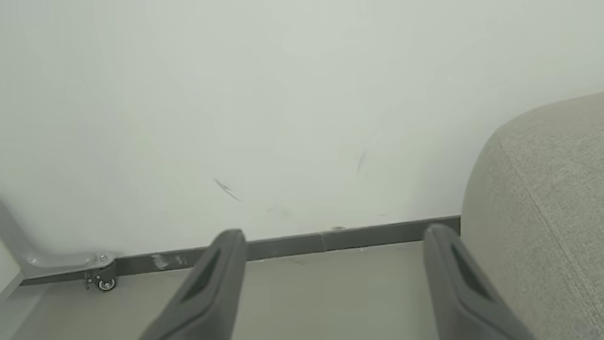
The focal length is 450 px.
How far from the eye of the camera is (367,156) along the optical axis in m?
0.83

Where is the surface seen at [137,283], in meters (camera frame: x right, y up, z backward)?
(-0.367, -0.251, -0.985)

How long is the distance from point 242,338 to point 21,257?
551 mm

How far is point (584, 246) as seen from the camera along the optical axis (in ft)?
0.99

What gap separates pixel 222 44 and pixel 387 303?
1.696 feet

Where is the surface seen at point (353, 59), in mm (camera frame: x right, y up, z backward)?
(83, 172, -760)

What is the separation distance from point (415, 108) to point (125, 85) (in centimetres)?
50.1

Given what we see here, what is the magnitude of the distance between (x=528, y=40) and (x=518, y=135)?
30.5 cm

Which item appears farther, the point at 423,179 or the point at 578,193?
the point at 423,179

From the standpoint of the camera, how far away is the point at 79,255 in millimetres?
1000

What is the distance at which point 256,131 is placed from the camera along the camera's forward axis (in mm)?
841

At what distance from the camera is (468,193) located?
1.855 feet

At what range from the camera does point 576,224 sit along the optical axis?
1.058 feet

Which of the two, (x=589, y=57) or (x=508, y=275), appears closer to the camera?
(x=508, y=275)

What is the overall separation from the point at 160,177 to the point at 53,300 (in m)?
0.41

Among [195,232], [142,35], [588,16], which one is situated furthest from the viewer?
[195,232]

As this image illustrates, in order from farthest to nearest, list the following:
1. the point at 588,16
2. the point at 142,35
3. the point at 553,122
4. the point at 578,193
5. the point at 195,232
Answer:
the point at 195,232 → the point at 142,35 → the point at 588,16 → the point at 553,122 → the point at 578,193

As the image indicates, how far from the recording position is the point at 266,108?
2.687 feet

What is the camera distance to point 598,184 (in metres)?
0.34

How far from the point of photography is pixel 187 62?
80.0 centimetres

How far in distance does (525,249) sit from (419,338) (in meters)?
0.40

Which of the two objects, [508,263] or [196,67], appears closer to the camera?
[508,263]

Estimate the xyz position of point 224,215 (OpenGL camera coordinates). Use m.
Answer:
(-0.158, -0.094, -0.930)
